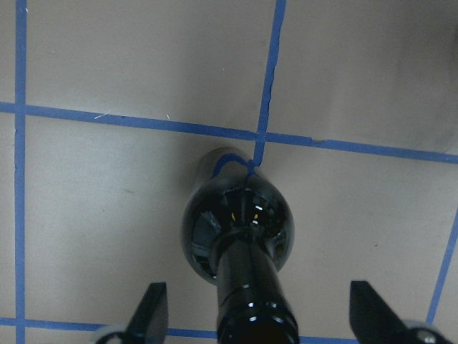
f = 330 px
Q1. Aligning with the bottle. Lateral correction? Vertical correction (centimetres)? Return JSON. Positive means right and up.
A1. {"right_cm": -0.9, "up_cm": 2.4}

